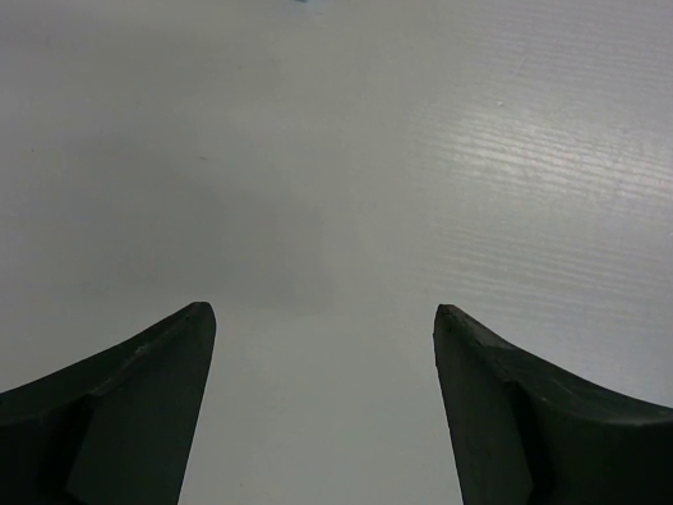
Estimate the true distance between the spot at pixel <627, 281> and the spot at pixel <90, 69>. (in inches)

12.3in.

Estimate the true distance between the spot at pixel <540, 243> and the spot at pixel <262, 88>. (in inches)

6.7in.

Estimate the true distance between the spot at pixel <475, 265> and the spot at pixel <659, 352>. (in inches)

4.8in.

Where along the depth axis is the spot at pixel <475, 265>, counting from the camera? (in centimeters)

27.7cm.

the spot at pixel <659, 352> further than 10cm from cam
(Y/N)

Y.

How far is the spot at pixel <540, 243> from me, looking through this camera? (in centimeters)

27.3cm.

